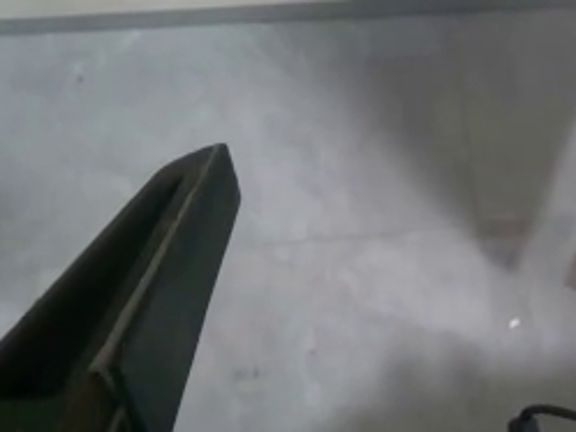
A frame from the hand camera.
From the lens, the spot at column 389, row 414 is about 75.5 cm away.
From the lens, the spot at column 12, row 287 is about 81.0 cm away.
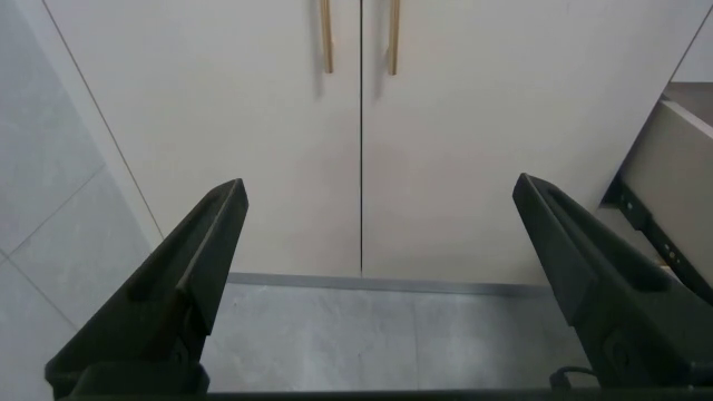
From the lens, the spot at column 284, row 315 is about 77.5 cm away.
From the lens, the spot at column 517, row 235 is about 64.1 cm away.
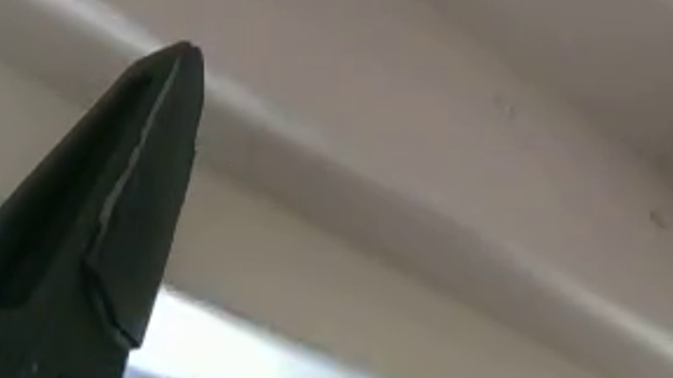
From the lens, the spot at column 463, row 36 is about 26.5 cm away.
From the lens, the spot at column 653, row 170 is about 29.0 cm away.
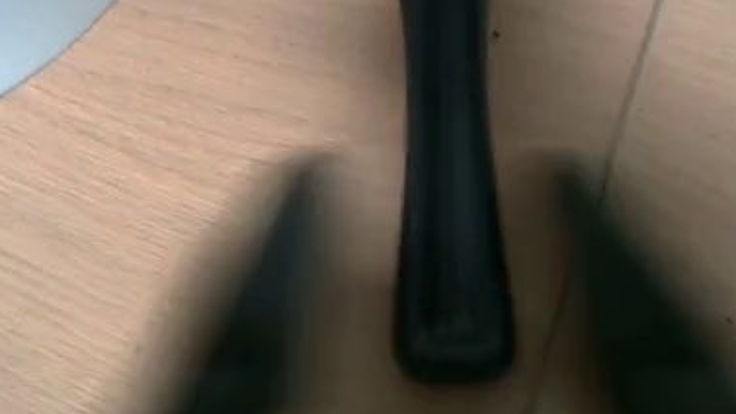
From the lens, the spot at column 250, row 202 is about 13.4 cm away.
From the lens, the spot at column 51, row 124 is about 14.4 cm away.
